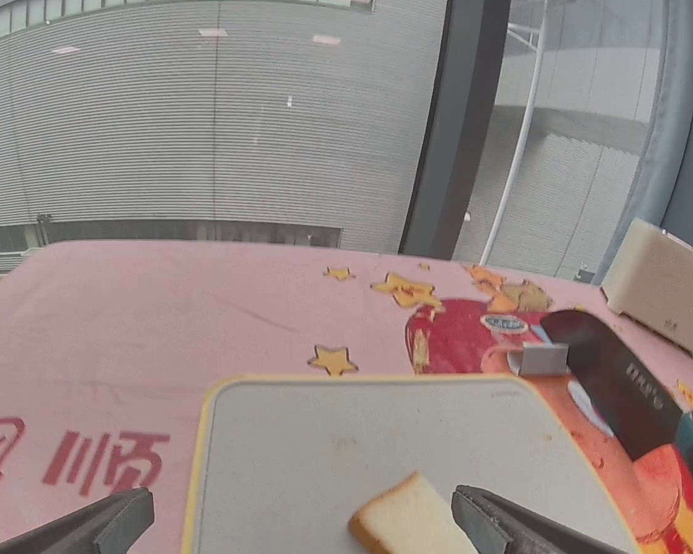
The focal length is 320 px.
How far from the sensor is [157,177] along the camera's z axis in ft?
2.32

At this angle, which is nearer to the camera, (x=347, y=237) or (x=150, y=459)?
(x=150, y=459)

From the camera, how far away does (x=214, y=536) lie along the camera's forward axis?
0.11 meters

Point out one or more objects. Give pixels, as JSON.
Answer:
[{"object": "dark teal handle", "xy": [690, 446]}]

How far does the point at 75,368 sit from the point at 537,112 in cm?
105.3

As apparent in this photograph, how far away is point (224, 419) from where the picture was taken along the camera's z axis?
174 mm

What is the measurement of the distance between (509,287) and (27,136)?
3.638 ft

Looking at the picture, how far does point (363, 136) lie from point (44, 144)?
0.80 m

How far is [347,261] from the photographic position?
451 mm

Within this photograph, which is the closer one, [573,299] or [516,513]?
[516,513]

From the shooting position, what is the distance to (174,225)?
76.3 cm

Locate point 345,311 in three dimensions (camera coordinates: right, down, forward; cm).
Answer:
(0.0, 3.4, 32.6)

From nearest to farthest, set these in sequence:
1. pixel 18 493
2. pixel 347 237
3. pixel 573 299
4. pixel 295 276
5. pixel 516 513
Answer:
pixel 516 513 → pixel 18 493 → pixel 295 276 → pixel 573 299 → pixel 347 237

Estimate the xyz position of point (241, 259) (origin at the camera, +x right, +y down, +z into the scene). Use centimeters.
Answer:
(-13.5, -2.5, 41.0)

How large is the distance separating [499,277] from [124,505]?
546mm

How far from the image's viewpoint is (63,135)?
1.967 feet

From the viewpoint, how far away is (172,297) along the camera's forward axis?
0.977 ft

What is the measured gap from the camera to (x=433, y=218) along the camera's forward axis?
77.3 cm
